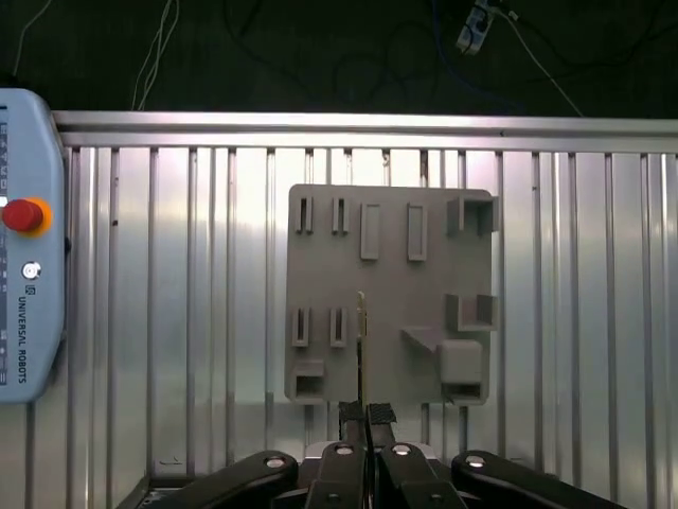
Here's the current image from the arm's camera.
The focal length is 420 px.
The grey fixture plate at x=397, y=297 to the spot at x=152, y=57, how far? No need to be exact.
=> roughly 124 cm
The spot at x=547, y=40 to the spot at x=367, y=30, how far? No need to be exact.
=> roughly 57 cm
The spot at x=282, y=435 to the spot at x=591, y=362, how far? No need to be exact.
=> roughly 33 cm
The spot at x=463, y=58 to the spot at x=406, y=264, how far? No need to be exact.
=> roughly 112 cm
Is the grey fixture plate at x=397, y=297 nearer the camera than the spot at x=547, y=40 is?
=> Yes
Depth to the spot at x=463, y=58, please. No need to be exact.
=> About 130 cm from the camera.
